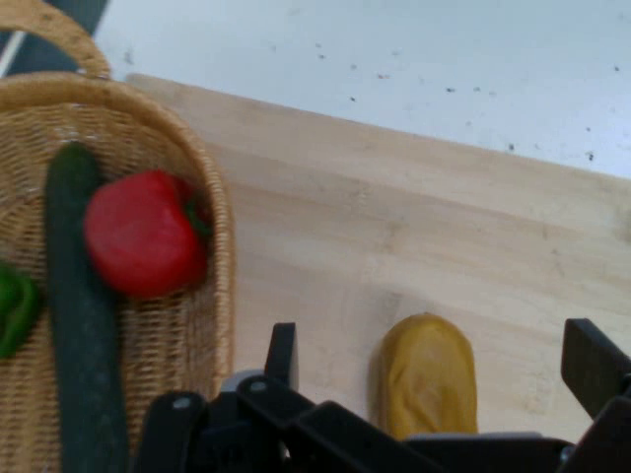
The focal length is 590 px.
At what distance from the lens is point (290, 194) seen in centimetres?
41.7

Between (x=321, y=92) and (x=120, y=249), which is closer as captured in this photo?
(x=120, y=249)

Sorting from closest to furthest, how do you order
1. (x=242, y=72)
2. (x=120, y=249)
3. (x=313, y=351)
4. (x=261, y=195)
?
(x=120, y=249)
(x=313, y=351)
(x=261, y=195)
(x=242, y=72)

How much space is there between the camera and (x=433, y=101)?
43.6cm

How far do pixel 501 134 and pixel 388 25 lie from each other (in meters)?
0.129

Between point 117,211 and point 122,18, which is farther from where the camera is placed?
point 122,18

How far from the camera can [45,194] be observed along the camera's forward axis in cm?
39.0

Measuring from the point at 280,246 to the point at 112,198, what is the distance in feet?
0.370

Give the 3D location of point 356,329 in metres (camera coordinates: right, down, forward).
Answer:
(0.025, 0.059, 0.374)

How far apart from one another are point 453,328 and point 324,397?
0.089 m

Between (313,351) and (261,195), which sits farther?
(261,195)

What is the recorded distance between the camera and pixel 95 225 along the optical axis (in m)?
0.342

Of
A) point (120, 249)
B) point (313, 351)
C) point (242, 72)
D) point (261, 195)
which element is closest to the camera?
point (120, 249)

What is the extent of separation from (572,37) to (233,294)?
31.9 cm

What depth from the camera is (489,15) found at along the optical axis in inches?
18.19

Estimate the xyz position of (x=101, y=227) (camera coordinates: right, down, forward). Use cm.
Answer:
(-12.2, -0.5, 34.0)

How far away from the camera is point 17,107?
39.7 centimetres

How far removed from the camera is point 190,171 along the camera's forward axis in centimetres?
37.5

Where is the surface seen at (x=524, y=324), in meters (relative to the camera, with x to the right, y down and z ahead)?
(0.126, 0.054, 0.363)

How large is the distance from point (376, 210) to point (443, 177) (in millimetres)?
51

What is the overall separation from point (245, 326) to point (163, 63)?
0.233m

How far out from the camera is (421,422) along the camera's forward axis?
31.4 cm

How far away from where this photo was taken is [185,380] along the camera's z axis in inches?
14.38
